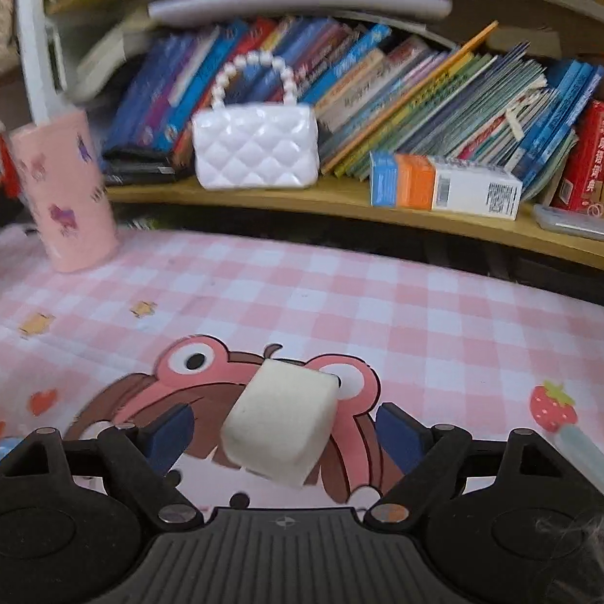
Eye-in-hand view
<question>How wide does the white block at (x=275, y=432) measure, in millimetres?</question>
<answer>about 47 millimetres</answer>
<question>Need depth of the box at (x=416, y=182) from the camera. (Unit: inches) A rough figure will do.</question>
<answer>about 11 inches</answer>
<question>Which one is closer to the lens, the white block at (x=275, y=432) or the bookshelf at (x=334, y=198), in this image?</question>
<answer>the white block</answer>
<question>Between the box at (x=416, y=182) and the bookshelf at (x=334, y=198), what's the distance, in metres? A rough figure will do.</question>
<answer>about 0.08 metres</answer>
